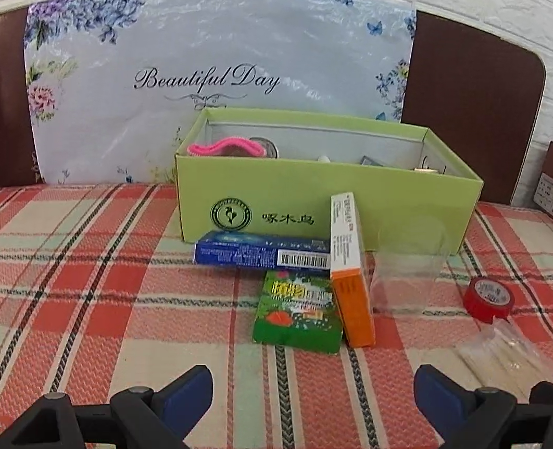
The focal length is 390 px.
Operator: Can you see whether the spot at pixel column 502, row 169 or the green packet at column 298, row 314 is farther from the camera?
Robot: spot at pixel column 502, row 169
Operator: Can you see whether the spot at pixel column 238, row 19 or the spot at pixel column 476, row 316 is farther from the camera?
Robot: spot at pixel column 238, row 19
Operator: Can you see whether the blue carton at column 261, row 251 or the spot at pixel column 440, row 125 is farther from the camera?
Robot: spot at pixel column 440, row 125
Operator: Can you see whether the spot at pixel column 55, row 230 or the spot at pixel column 489, row 281 is farther from the camera?
Robot: spot at pixel column 55, row 230
Operator: Camera-to-spot at pixel column 366, row 196 range in mm? Just the number.
Robot: 327
Operator: If you stretched a string from the blue carton at column 261, row 251 straight to the green packet at column 298, row 314, how long would it be in mm? Just the number.
Robot: 61
